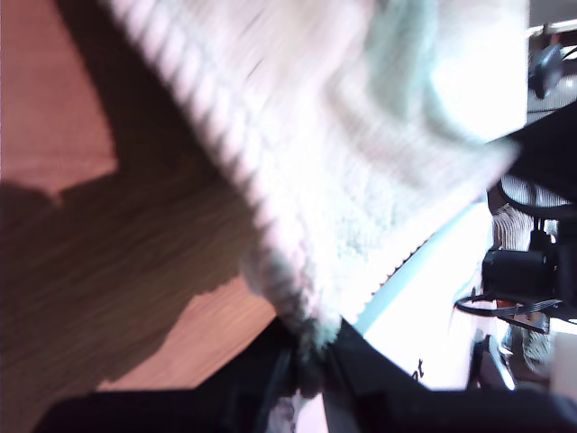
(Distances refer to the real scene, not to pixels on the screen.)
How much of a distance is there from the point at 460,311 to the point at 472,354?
66 millimetres

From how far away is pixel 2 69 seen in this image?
0.106 m

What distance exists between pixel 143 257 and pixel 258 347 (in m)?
0.066

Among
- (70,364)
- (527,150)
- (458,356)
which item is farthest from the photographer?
(458,356)

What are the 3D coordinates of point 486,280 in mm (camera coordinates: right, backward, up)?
(230, -492, -70)

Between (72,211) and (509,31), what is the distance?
23.24 inches

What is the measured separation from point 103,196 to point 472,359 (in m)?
0.451

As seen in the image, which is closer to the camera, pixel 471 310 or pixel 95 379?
pixel 95 379

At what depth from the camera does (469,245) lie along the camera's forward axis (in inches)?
18.14

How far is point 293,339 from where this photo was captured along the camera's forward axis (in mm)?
102

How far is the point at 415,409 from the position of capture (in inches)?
2.12

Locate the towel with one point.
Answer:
(342, 134)

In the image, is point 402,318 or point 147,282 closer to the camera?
point 147,282

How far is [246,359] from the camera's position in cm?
9.1

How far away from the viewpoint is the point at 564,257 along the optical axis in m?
0.433

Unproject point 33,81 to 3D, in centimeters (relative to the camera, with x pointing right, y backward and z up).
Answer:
(-7.2, -11.2, 3.8)

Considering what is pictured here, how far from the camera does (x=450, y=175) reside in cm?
26.5

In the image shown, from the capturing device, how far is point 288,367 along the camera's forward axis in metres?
0.097
